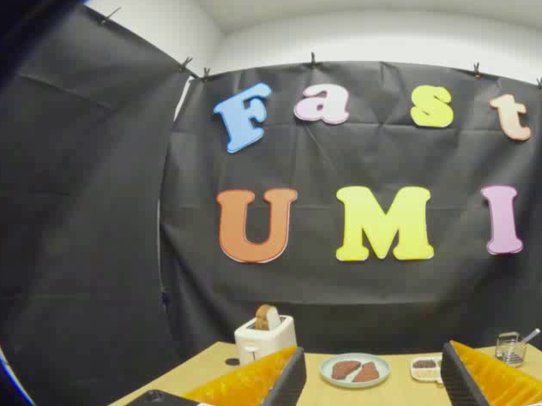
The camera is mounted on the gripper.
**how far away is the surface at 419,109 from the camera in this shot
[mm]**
1017 millimeters

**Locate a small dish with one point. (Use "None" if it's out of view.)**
425,368

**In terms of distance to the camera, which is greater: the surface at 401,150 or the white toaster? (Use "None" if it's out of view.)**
the surface at 401,150

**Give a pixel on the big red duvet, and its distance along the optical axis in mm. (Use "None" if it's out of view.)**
None

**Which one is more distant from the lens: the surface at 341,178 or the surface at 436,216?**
the surface at 341,178

